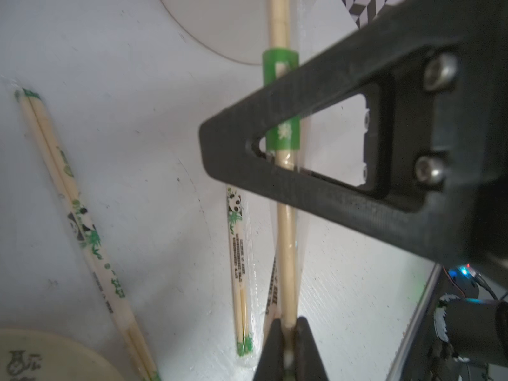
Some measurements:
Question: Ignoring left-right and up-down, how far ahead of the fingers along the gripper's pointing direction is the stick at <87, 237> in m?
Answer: Approx. 0.053 m.

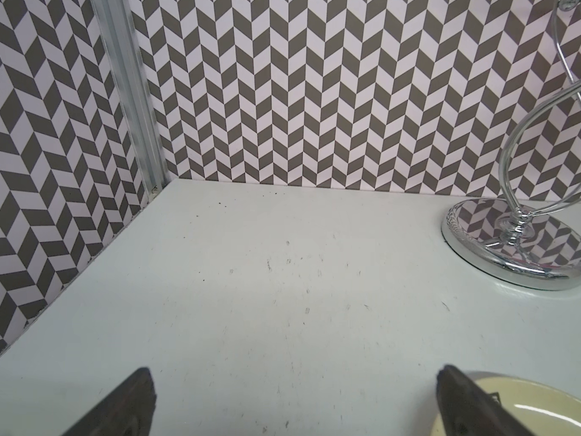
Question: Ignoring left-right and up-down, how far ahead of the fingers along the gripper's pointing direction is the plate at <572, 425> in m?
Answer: Approx. 0.048 m.

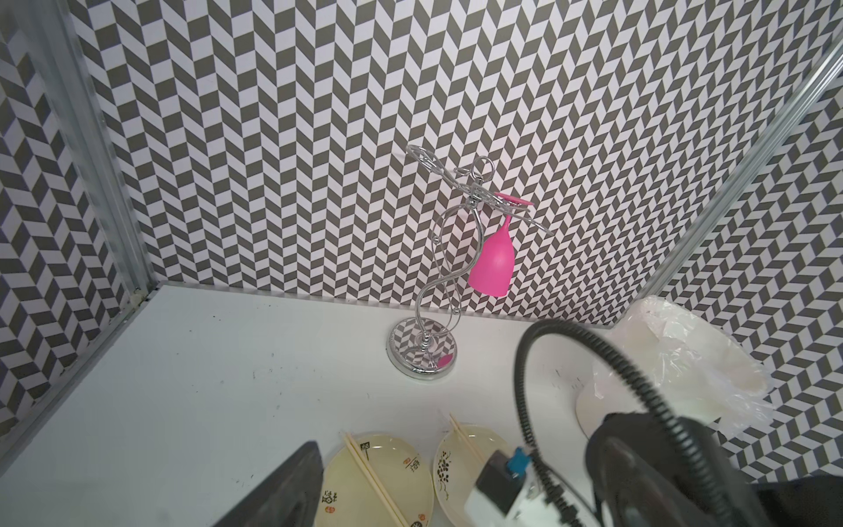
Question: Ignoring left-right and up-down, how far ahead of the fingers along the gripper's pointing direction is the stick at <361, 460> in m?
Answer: Approx. 0.207 m.

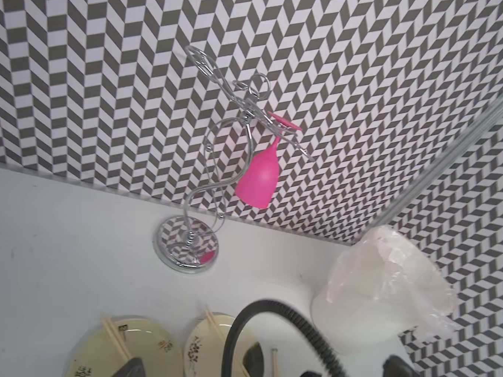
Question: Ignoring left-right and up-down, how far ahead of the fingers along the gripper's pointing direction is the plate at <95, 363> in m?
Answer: Approx. 0.178 m.

